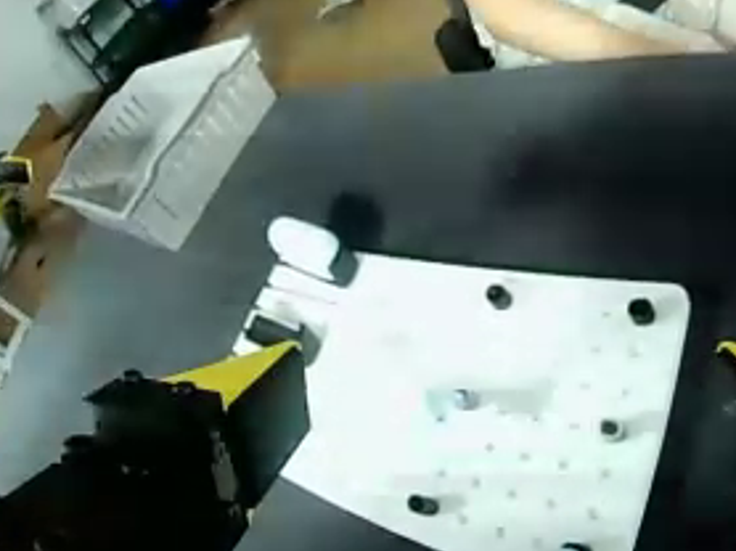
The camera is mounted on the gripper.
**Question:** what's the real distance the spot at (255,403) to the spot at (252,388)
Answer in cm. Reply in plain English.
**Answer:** ~0.3 centimetres

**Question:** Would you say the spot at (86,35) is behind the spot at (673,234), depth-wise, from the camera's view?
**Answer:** Yes

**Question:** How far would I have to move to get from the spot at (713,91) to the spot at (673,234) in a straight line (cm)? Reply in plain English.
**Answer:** They're about 11.2 centimetres apart.

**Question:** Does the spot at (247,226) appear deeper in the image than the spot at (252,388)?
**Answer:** Yes

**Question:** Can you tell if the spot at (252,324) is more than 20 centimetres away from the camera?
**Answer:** Yes

